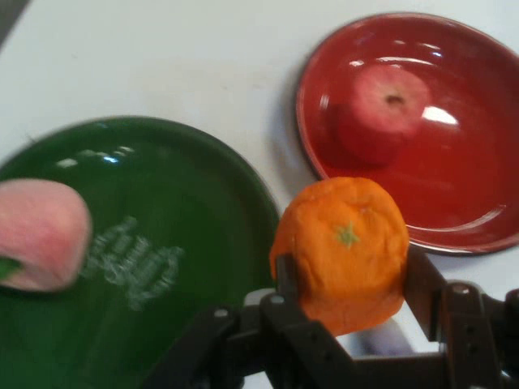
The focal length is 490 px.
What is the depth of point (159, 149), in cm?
38.1
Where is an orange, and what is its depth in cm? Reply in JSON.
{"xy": [345, 247], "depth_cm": 17.4}
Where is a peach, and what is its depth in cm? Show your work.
Position in the image: (40, 235)
Edge pixels: (46, 181), (46, 291)
Size in the image = 291 - 181 = 110 px
Actual size: about 7.1 cm
Distance = focal length * actual size / size in the image = 490 * 7.1 / 110 = 31.6 cm
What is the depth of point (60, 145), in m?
0.359
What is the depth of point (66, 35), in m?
0.433
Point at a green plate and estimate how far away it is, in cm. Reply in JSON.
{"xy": [194, 203], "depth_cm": 37.6}
